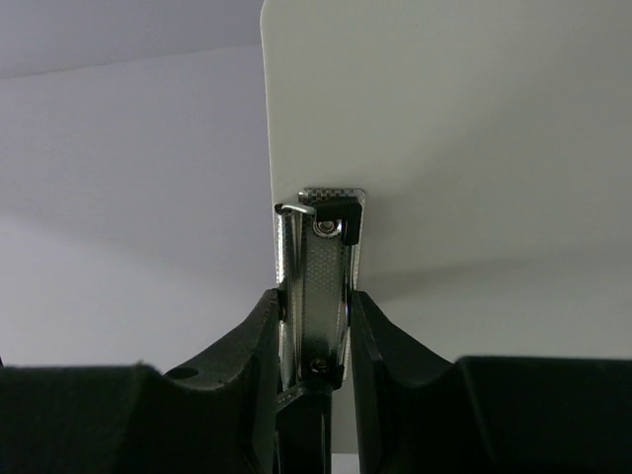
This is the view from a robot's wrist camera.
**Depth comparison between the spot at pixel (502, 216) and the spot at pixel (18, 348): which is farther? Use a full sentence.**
Of the two, the spot at pixel (502, 216) and the spot at pixel (18, 348), the farther is the spot at pixel (18, 348).

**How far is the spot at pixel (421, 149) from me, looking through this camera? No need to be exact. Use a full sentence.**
From the lens, the spot at pixel (421, 149) is about 13 cm away.

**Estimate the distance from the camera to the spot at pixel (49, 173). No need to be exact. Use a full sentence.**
Looking through the camera, the spot at pixel (49, 173) is about 72 cm away.

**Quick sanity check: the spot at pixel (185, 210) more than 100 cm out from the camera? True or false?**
false

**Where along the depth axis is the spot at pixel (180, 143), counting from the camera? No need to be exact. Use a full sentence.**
In this image, the depth of the spot at pixel (180, 143) is roughly 76 cm.

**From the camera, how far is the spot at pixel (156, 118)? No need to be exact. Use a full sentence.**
Along the camera's viewing axis, the spot at pixel (156, 118) is 75 cm out.

